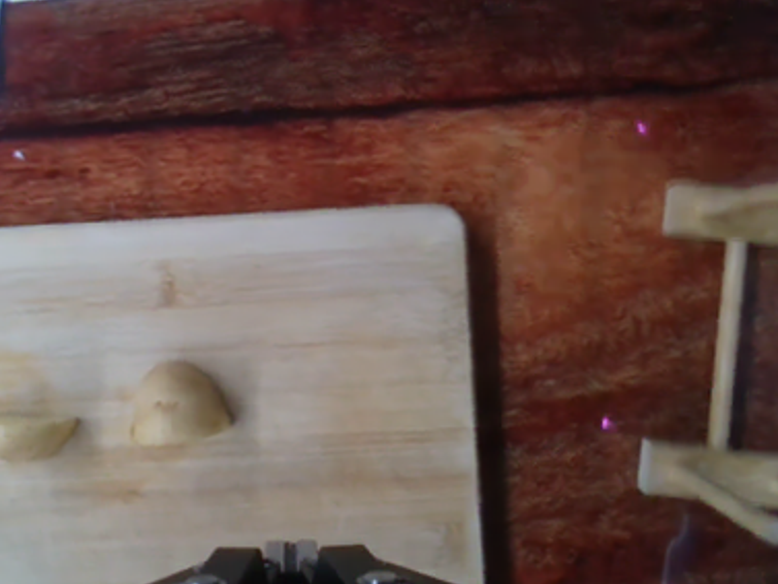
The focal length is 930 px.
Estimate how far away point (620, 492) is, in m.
0.417
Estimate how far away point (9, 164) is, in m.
0.424
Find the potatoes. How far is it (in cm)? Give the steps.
Pixel: (178, 403)
Endpoints: (133, 402), (225, 402)
Size in pixels = 225 - 133 = 92 px
True size ≈ 3.9 cm
Distance = focal length · true size / size in pixels = 930 · 3.9 / 92 = 39.4 cm
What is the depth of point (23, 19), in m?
0.423
